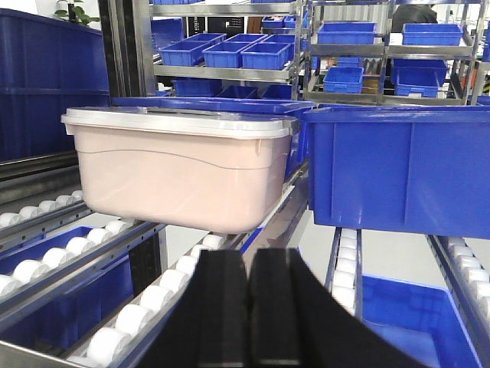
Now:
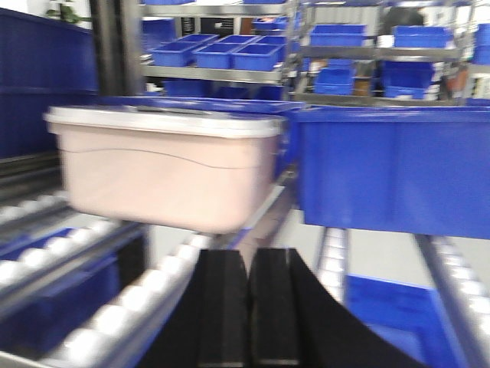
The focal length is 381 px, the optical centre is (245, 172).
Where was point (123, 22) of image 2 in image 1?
[134, 23]
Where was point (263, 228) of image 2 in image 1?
[275, 228]
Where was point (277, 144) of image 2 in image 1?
[287, 144]
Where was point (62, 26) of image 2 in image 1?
[72, 27]
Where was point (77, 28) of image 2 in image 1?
[88, 29]
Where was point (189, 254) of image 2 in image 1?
hidden
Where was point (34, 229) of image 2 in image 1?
[51, 228]
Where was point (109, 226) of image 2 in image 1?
[123, 225]
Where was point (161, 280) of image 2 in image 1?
[178, 279]
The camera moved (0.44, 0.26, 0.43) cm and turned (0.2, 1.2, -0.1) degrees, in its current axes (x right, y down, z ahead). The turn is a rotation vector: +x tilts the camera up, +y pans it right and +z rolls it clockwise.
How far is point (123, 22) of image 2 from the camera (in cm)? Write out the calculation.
In image 1: (134, 23)
Lens distortion: small
Without the rotation = (134, 23) rotated by (-0.2, -1.2, 0.1) degrees = (126, 23)
Parallax in x = 126 - 123 = 3 px, too small to triangulate
Depth ≈ 83.3 cm
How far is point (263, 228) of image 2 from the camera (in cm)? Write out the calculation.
In image 1: (275, 228)
Lens distortion: small
Without the rotation = (275, 228) rotated by (-0.2, -1.2, 0.1) degrees = (267, 229)
Parallax in x = 267 - 263 = 4 px, too small to triangulate
Depth ≈ 47.5 cm
